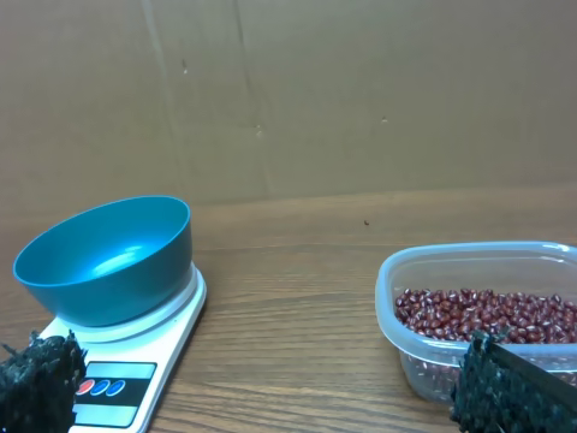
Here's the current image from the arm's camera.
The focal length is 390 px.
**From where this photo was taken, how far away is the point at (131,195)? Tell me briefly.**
Depth: 697 millimetres.

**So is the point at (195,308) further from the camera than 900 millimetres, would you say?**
no

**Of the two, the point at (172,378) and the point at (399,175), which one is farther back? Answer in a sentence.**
The point at (399,175) is the more distant one.

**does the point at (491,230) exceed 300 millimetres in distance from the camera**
yes

